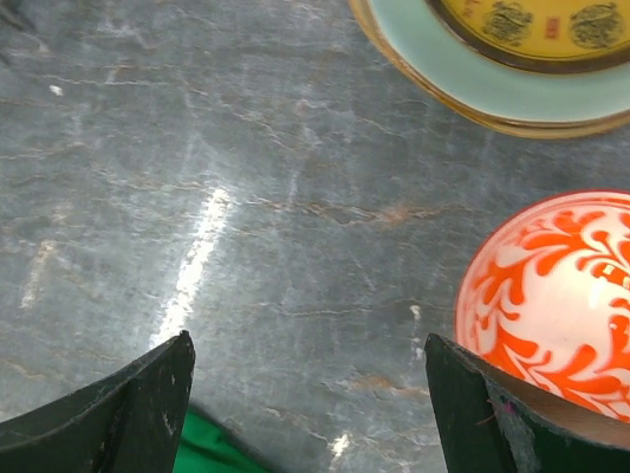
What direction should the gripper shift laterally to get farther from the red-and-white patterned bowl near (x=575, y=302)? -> Left
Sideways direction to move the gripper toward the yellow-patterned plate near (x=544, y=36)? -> Right
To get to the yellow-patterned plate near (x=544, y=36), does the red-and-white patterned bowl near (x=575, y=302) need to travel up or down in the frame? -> Up
